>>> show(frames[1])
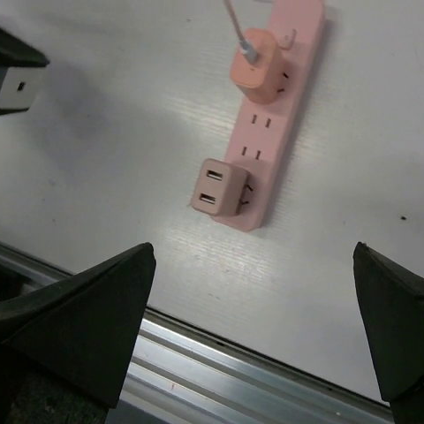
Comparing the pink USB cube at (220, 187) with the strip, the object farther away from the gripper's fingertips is the strip.
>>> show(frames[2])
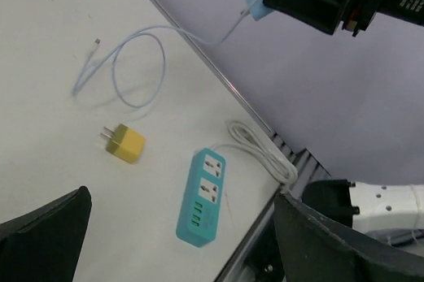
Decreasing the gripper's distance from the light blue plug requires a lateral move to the right.
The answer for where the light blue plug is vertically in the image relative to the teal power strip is up.
